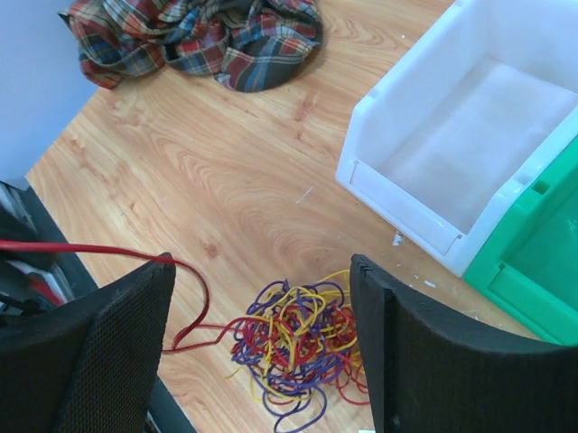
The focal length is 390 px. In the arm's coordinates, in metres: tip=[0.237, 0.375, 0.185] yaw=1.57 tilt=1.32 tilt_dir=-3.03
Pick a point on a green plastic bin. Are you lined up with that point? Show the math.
Green plastic bin: at (567, 266)
Spot straight below the gripper: (360, 328)
Offset right in the picture ≈ 0.142 m
Offset up in the picture ≈ 0.031 m
Picture right, in the arm's axes = (cos(yaw), sin(yaw)) = (cos(1.57), sin(1.57)) = (0.001, 1.000)
Picture up, in the arm's axes = (-sin(yaw), cos(yaw)) = (-1.000, 0.001)
Move = offset right × picture right + offset up × picture up = 0.142 × (0.001, 1.000) + 0.031 × (-1.000, 0.001) = (-0.031, 0.142) m
Goal = tip + move = (0.237, 0.375) + (-0.031, 0.142) = (0.206, 0.517) m
Length of the move = √((-0.031)² + 0.142²) = 0.145 m
Lined up (within 0.02 m)? 0.145 ≥ 0.02, so no
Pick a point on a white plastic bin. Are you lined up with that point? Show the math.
White plastic bin: at (517, 67)
Spot straight below the gripper: (360, 328)
Offset right in the picture ≈ 0.149 m
Offset up in the picture ≈ 0.195 m
Picture right, in the arm's axes = (cos(yaw), sin(yaw)) = (cos(1.57), sin(1.57)) = (0.001, 1.000)
Picture up, in the arm's axes = (-sin(yaw), cos(yaw)) = (-1.000, 0.001)
Move = offset right × picture right + offset up × picture up = 0.149 × (0.001, 1.000) + 0.195 × (-1.000, 0.001) = (-0.195, 0.149) m
Goal = tip + move = (0.237, 0.375) + (-0.195, 0.149) = (0.042, 0.524) m
Length of the move = √((-0.195)² + 0.149²) = 0.245 m
Lined up (within 0.02 m)? 0.245 ≥ 0.02, so no
